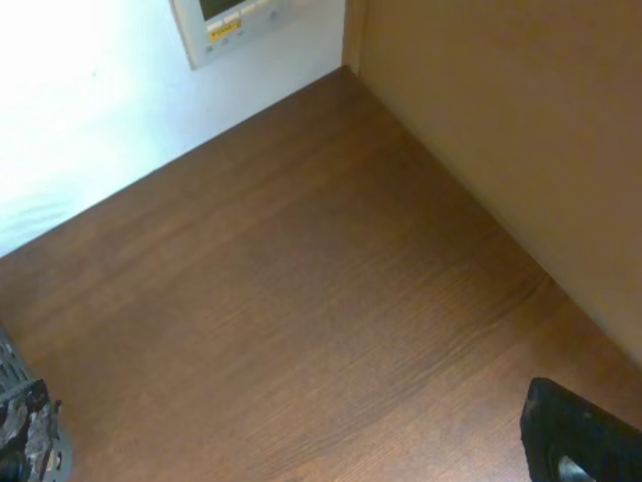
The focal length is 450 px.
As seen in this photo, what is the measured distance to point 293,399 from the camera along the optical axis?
0.50m

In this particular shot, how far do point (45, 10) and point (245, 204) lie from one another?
302mm

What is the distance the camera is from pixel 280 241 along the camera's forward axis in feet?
1.87

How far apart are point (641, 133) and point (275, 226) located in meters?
0.38

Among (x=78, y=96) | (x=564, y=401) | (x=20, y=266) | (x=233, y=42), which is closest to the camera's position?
(x=564, y=401)

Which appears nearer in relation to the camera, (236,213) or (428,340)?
(428,340)

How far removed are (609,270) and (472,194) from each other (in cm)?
18.1

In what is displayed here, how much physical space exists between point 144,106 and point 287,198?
208 mm

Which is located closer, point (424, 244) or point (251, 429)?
point (251, 429)

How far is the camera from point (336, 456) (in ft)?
1.56

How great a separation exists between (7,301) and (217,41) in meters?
0.40

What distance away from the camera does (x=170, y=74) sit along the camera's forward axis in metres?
0.50

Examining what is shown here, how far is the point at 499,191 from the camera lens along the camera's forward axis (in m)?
0.56

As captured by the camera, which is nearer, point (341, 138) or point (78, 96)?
point (78, 96)

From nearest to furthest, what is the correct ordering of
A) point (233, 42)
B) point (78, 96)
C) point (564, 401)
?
point (564, 401) < point (78, 96) < point (233, 42)

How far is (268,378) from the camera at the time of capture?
0.50 m

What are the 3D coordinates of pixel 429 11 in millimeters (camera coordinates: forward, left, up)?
(496, -118, 249)

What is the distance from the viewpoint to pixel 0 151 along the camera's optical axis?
0.44 m

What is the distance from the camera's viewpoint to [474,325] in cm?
53.8

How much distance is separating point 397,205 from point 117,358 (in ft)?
1.28

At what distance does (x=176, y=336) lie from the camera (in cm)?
51.9

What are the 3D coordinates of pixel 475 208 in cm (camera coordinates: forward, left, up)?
(59.9, -19.9, 4.3)

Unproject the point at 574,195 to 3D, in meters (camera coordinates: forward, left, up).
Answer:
(0.471, -0.255, 0.046)
